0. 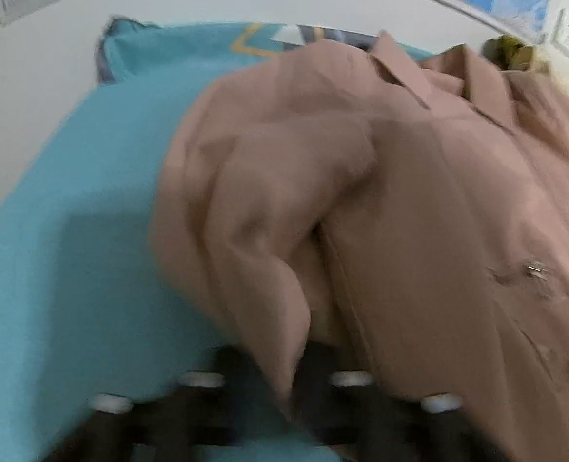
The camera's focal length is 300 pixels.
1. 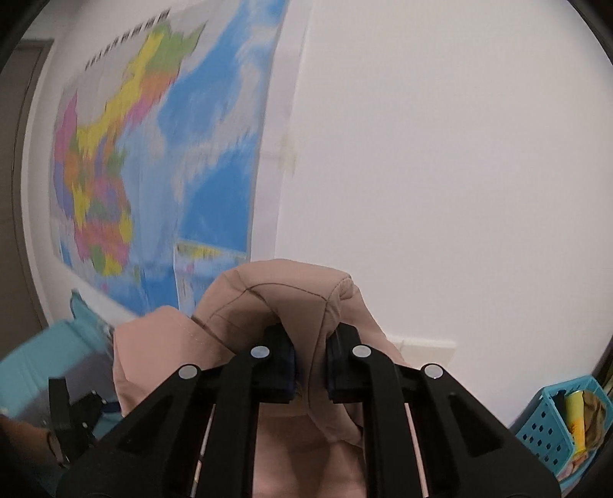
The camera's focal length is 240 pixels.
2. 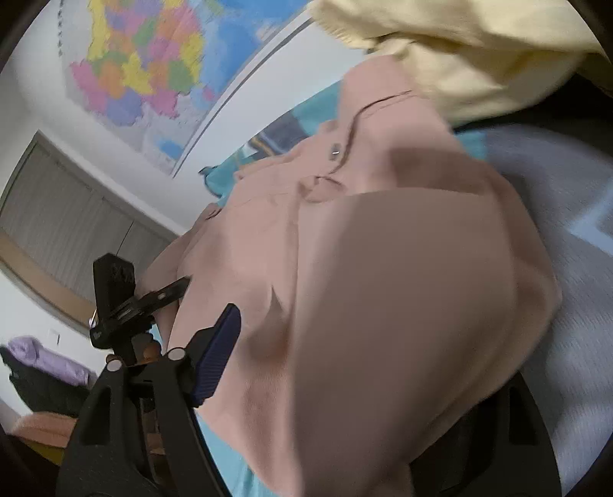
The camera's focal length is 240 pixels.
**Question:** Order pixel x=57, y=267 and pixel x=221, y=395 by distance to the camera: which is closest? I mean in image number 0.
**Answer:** pixel x=221, y=395

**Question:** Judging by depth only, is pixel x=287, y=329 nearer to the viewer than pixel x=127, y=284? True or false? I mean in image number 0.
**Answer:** true

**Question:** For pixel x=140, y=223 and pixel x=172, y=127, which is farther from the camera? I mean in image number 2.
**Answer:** pixel x=140, y=223

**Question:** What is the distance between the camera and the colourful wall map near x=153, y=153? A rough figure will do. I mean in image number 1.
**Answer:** 11 inches

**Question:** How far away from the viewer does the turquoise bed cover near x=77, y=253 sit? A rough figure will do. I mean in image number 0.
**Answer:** 6 inches

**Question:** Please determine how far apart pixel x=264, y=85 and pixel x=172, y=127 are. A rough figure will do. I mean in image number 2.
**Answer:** 12 inches

